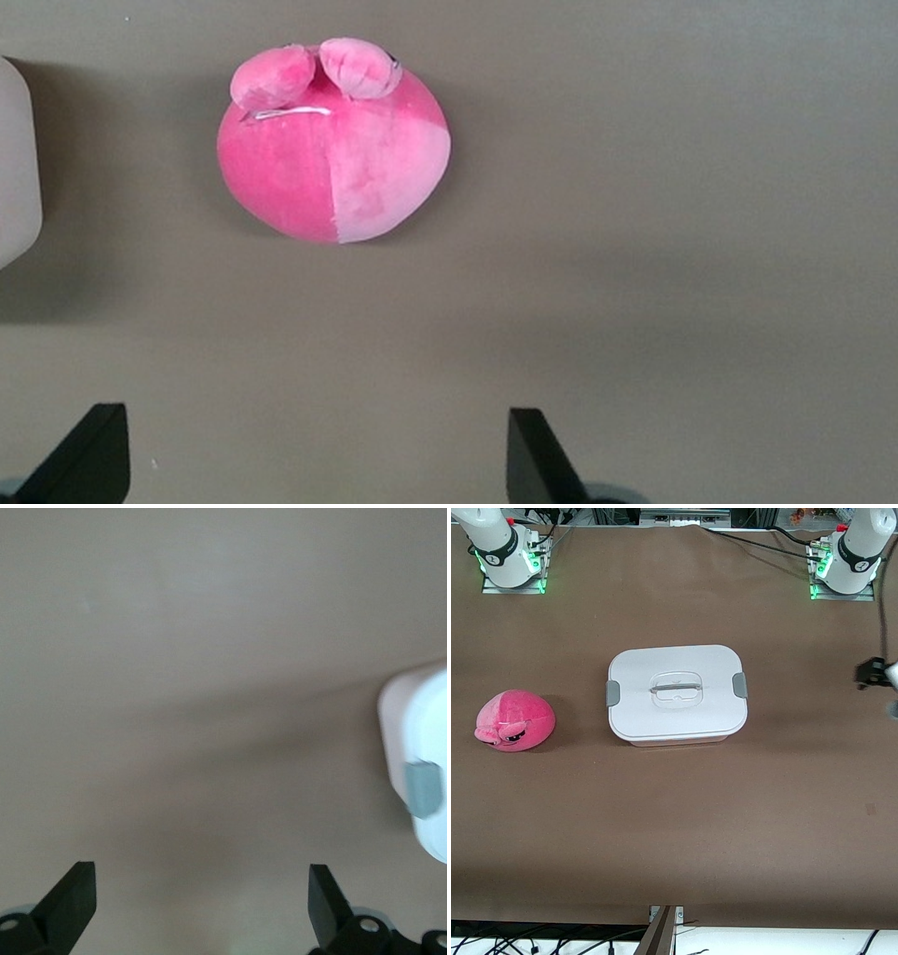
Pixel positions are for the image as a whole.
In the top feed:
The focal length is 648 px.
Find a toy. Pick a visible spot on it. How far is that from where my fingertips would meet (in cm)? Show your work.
Where the fingertips would meet: at (325, 424), depth ≈ 16.4 cm
Toy: at (336, 146), depth ≈ 46.1 cm
Forward = object depth - fingertip depth = 46.1 - 16.4 = 29.7 cm
Right of the fingertips ≈ -1.2 cm
Down from the fingertips ≈ -9.1 cm
Straight-line distance = √(forward² + right² + down²) = √(29.7² + (-1.2)² + (-9.1)²) = 31.1 cm
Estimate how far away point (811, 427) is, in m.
0.65
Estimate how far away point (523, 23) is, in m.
0.58
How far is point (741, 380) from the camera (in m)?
0.64
